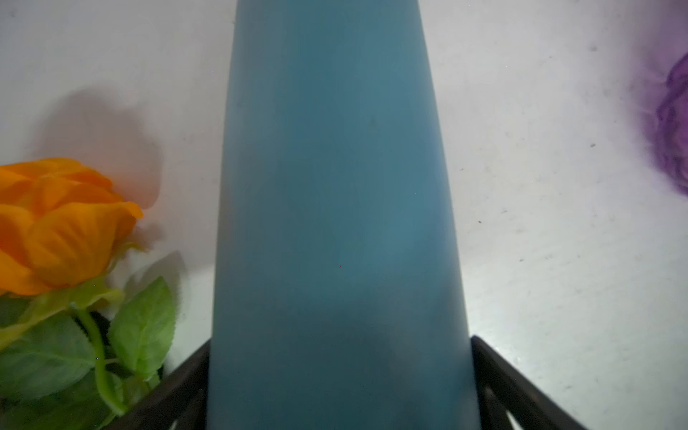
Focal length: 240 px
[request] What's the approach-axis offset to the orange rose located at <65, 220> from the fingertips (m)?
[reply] approximately 0.031 m
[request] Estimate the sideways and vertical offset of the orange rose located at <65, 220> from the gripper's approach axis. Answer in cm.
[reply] left: 11.8 cm, up: 3.7 cm
